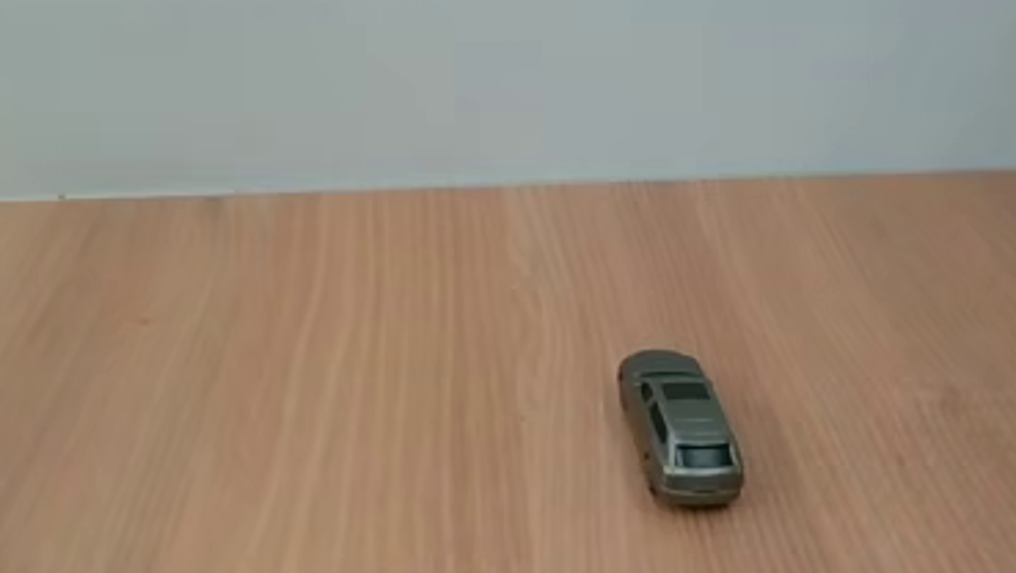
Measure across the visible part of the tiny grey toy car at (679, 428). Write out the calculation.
Actual span ≈ 2.7 cm
Opposite edges: (637, 442), (724, 414)
Apparent span = sqrt((724 - 637)^2 + (442 - 414)^2) = 91 px
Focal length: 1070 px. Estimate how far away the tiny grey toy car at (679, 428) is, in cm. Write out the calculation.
Depth = focal length * actual span / apparent span = 1070 * 2.7 / 91 = 31.7 cm
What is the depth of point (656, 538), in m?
0.30
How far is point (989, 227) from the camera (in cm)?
44.3
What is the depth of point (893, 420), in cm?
34.4
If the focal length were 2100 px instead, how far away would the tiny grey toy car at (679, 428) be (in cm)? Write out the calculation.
Depth = focal length * actual span / apparent span = 2100 * 2.7 / 91 = 62.3 cm
